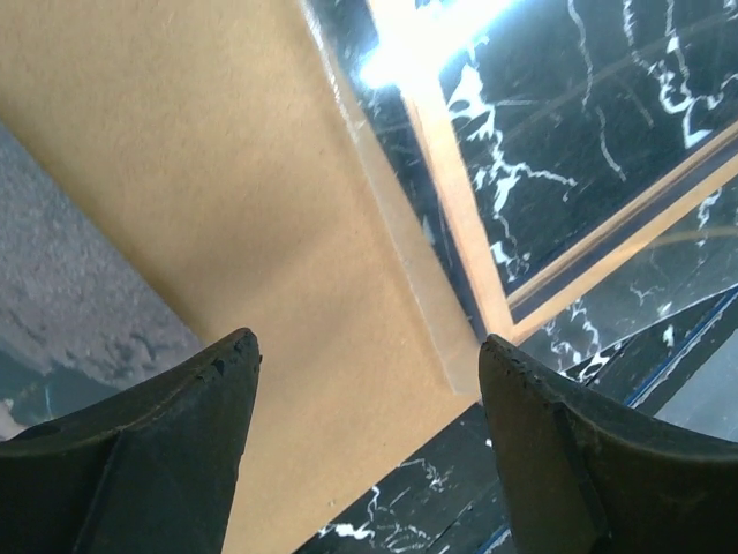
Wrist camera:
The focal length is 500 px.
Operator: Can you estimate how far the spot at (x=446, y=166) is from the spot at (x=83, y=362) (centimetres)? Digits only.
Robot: 14.6
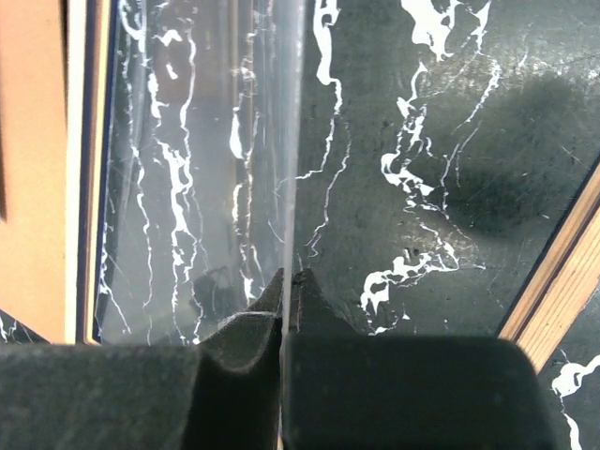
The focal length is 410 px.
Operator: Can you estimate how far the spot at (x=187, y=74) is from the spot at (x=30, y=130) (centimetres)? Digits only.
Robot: 18.2
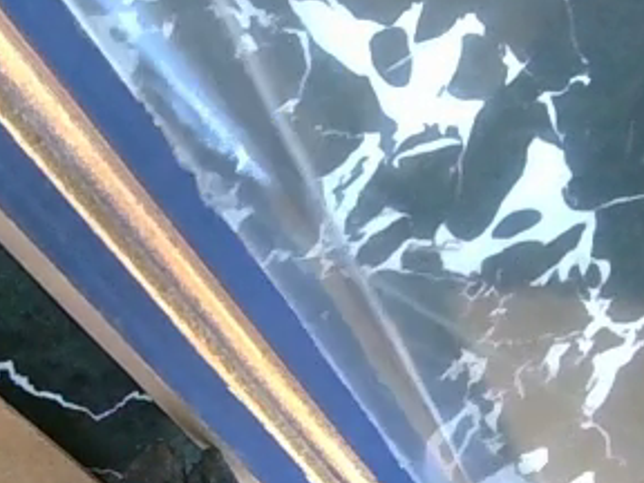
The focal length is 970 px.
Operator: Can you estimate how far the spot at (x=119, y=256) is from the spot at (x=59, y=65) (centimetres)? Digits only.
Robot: 2.8
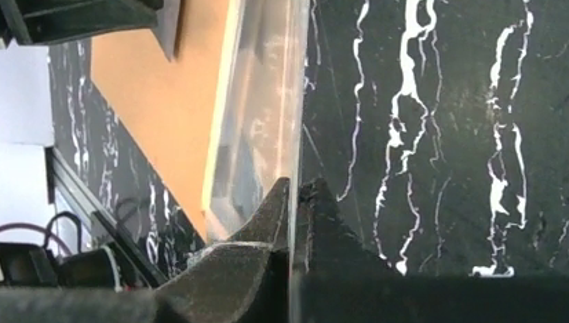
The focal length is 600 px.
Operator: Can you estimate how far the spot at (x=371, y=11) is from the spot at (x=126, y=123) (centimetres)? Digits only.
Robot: 38.6
